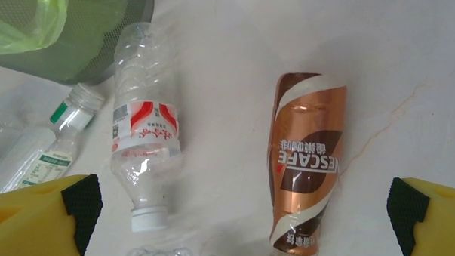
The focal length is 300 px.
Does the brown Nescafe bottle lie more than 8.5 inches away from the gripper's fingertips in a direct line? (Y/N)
N
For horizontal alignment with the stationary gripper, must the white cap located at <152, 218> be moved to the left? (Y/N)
N
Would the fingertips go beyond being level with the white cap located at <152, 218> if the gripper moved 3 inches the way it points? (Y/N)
N
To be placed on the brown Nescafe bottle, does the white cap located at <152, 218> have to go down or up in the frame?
up
